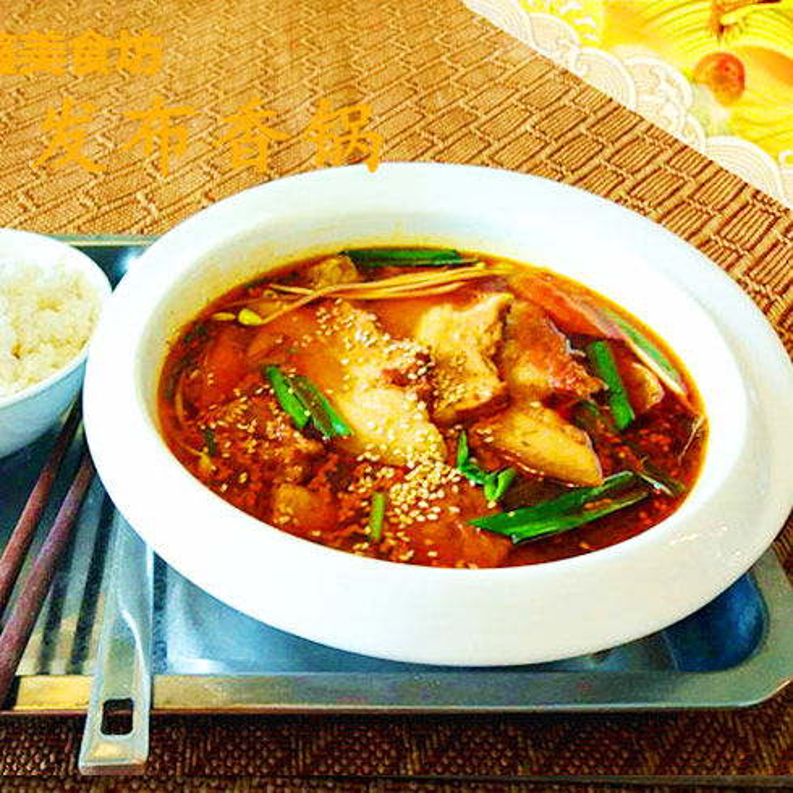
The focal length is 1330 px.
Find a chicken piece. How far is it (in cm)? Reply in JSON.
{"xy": [382, 390], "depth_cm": 43.5}
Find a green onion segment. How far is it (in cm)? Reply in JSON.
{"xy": [567, 508], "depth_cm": 41.5}
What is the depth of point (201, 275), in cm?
45.1
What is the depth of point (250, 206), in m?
0.47
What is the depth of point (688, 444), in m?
0.44
